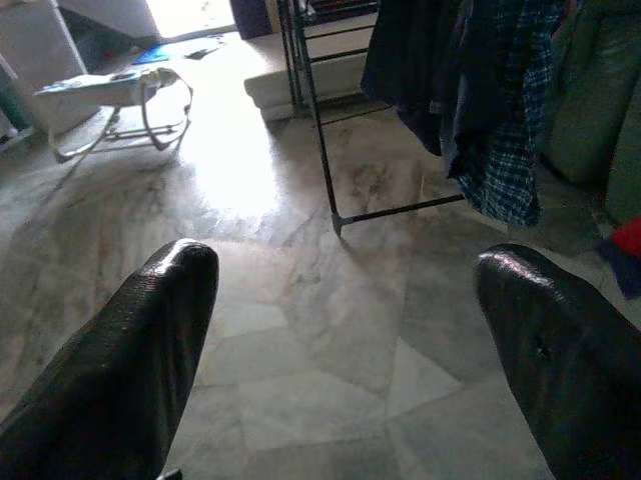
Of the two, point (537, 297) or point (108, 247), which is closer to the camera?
point (537, 297)

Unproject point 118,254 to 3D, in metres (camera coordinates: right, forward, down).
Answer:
(-0.576, 1.110, 0.031)

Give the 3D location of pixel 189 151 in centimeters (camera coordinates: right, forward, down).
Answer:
(-50.2, 147.5, -33.9)

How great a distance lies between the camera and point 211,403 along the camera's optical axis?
77.6cm

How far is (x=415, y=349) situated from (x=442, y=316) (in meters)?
0.10

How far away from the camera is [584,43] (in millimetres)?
888

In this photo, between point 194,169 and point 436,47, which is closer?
point 436,47

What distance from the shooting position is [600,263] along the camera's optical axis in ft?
2.89

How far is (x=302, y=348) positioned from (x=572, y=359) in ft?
2.62

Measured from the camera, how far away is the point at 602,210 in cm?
98.1

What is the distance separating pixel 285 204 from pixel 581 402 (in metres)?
1.14

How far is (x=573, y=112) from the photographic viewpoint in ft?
3.16

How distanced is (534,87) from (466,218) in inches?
25.56

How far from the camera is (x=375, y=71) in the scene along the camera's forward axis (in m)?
0.52

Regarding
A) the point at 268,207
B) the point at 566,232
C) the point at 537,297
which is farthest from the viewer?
the point at 268,207

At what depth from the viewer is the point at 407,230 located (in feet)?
3.42

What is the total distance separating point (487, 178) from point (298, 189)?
76.7 centimetres

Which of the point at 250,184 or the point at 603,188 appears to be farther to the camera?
the point at 250,184

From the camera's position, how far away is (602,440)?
2.37 inches

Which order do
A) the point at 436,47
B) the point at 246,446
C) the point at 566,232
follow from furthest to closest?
1. the point at 566,232
2. the point at 246,446
3. the point at 436,47

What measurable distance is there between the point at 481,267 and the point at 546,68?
0.41m

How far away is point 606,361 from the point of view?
0.193 ft

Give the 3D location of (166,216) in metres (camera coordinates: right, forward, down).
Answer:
(-0.481, 1.209, -0.081)
